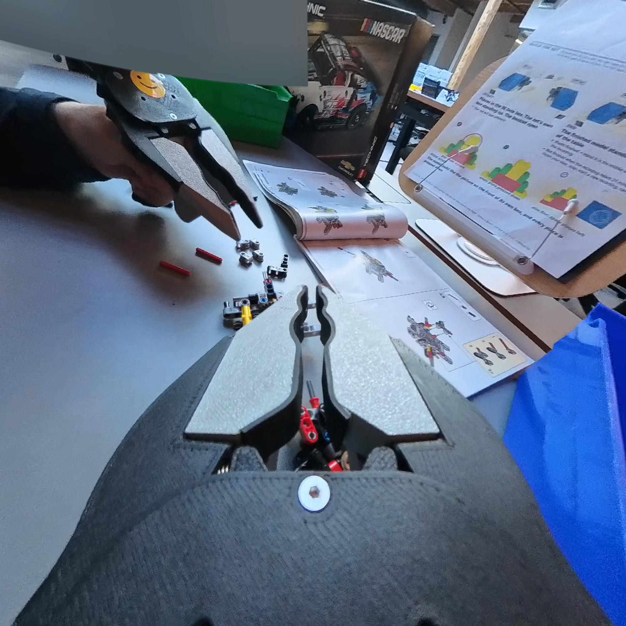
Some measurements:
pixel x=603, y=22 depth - 34.5 cm
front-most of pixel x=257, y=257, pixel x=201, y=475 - pixel x=201, y=475
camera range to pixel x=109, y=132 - 24.0 cm
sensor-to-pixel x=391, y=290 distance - 33.2 cm
